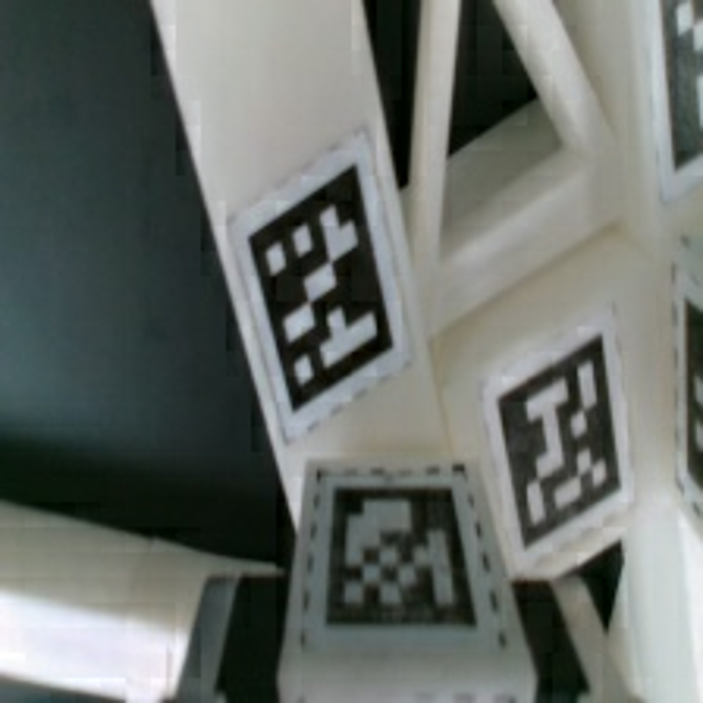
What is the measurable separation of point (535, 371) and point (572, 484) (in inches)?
0.66

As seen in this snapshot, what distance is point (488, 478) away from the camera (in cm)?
9.9

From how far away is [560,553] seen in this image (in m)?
0.10

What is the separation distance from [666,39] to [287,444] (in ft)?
0.25

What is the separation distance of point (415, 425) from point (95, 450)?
0.497 ft

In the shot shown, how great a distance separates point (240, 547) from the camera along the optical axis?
0.20 m

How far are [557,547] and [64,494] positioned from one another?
0.18m

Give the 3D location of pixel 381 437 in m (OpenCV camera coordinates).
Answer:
(0.005, 0.010, 0.095)

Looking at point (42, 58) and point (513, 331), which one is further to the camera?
point (42, 58)

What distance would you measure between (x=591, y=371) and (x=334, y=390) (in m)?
0.05

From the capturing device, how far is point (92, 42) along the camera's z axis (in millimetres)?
162

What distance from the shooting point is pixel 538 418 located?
0.10m

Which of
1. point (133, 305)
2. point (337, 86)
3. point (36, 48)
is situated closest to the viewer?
point (337, 86)

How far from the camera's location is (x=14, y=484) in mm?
196

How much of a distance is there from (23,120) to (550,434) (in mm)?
176

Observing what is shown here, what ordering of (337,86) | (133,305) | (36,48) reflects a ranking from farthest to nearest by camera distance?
(133,305) → (36,48) → (337,86)

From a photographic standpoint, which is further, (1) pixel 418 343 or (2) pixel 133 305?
(2) pixel 133 305

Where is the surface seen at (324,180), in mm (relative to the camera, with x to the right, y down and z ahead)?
(-5, -16, 85)

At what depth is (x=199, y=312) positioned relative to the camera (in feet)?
0.60

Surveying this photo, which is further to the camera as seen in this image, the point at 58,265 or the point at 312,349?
the point at 58,265

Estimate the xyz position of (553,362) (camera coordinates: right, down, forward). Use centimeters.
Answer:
(3.8, 0.2, 9.5)

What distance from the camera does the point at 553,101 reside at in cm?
9.7

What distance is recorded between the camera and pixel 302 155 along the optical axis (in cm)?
8.4
